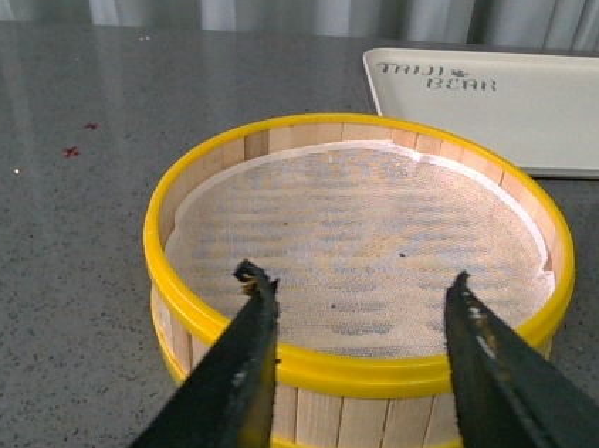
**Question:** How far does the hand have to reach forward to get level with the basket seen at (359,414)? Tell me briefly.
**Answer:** The axial distance from the jaws to the basket seen at (359,414) is 2.6 inches.

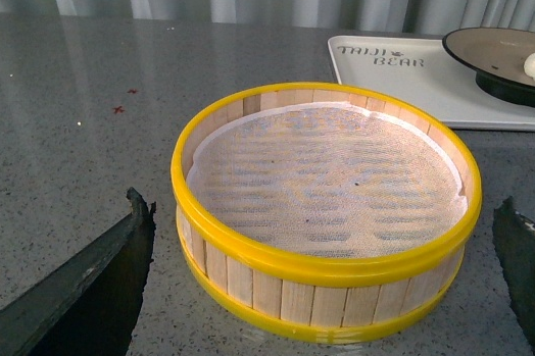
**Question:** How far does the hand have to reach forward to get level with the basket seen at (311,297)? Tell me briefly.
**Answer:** The axial distance from the jaws to the basket seen at (311,297) is 2.7 inches.

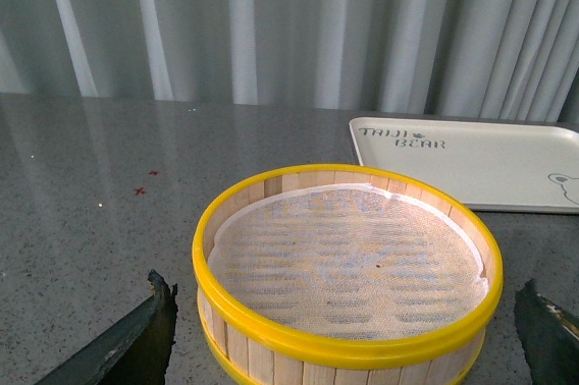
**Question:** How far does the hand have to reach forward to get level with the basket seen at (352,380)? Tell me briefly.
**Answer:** The axial distance from the jaws to the basket seen at (352,380) is 2.6 inches.

